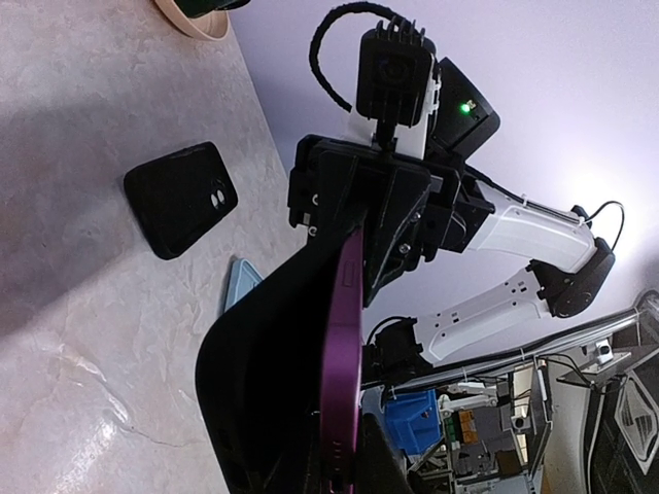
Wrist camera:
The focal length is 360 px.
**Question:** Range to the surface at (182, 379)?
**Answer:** Somewhere near 24.0 centimetres.

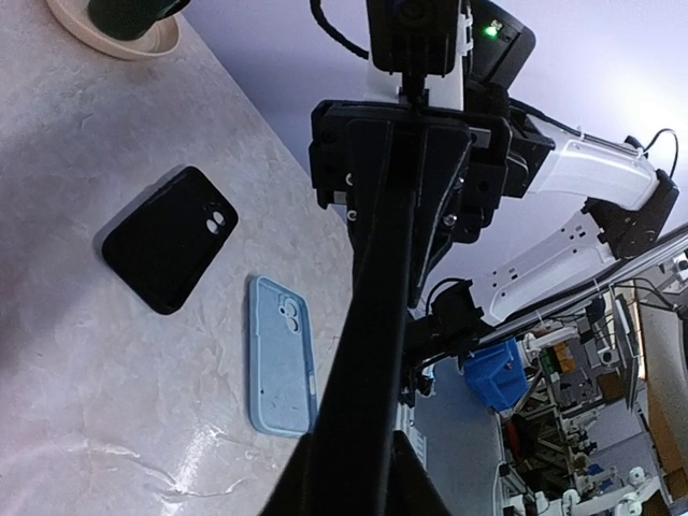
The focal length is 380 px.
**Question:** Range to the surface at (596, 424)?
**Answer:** Somewhere near 283.8 centimetres.

